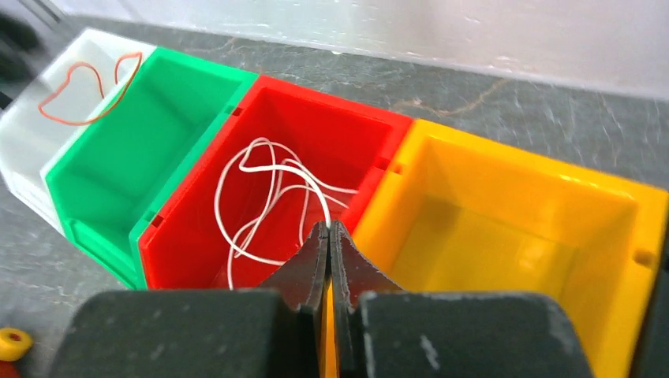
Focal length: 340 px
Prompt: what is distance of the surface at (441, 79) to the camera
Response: 30 centimeters

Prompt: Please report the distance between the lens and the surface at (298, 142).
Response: 27 centimeters

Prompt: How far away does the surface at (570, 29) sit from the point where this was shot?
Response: 24 centimeters

